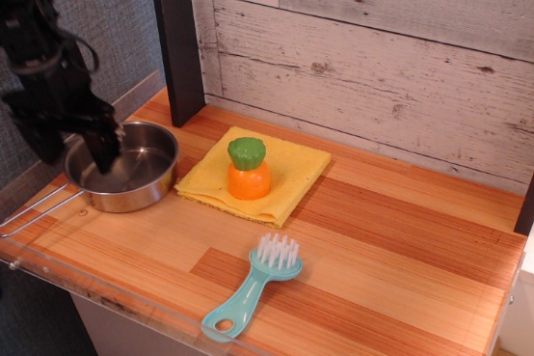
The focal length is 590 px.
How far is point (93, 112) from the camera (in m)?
0.463
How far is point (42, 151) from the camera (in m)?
0.509
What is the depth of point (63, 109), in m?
0.462
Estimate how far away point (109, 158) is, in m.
0.510
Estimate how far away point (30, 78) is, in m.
0.443
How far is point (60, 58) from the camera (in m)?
0.439
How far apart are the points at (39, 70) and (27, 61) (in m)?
0.012
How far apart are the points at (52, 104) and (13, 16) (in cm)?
7.1
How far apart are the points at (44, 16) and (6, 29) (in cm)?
2.8
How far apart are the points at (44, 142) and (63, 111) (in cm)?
5.9
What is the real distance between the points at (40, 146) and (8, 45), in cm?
10.6
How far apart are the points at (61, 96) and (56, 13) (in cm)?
6.1
